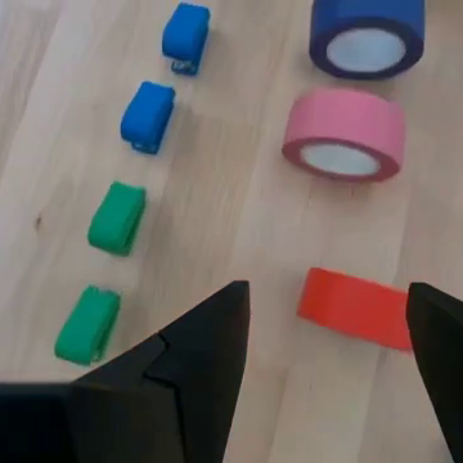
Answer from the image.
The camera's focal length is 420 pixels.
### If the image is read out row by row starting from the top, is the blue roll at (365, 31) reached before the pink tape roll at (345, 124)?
yes

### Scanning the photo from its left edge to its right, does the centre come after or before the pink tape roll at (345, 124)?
before

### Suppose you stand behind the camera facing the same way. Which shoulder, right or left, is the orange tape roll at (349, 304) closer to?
right

